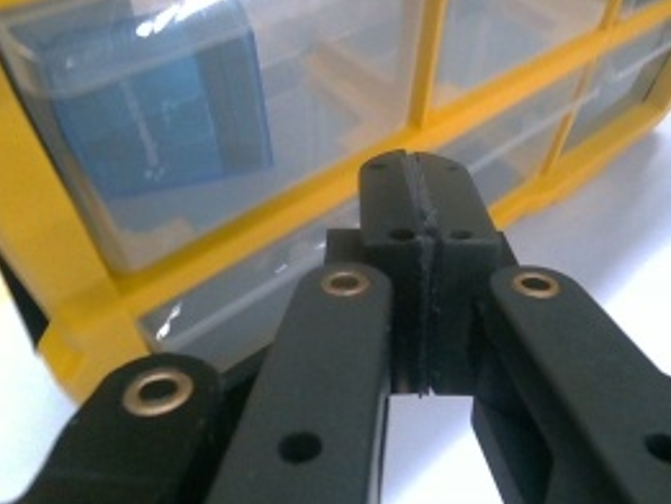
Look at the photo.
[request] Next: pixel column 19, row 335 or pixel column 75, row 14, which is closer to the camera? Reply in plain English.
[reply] Pixel column 75, row 14, by the look of it.
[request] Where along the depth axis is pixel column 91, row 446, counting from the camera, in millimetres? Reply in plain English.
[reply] It's 58 mm away.
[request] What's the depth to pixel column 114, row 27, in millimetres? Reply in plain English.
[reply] Pixel column 114, row 27 sits about 112 mm away.
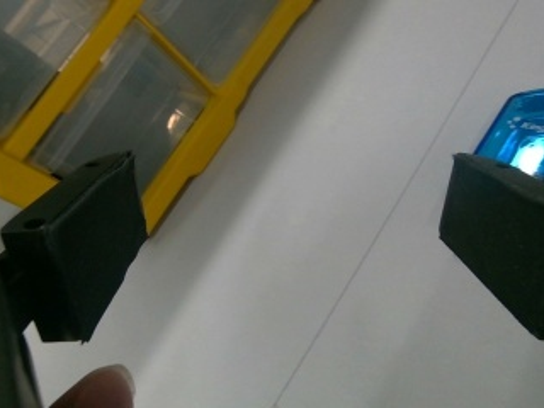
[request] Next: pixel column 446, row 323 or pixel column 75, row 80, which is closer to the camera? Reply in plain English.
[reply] Pixel column 446, row 323, by the look of it.
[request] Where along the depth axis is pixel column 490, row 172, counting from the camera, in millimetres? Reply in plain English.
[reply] It's 84 mm away.
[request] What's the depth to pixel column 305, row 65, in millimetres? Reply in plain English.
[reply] Pixel column 305, row 65 sits about 292 mm away.
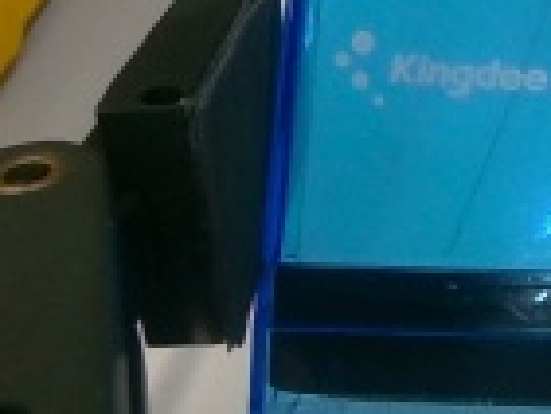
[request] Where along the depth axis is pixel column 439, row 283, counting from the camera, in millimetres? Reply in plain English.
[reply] It's 93 mm away.
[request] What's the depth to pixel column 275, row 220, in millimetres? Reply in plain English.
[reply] Pixel column 275, row 220 sits about 97 mm away.
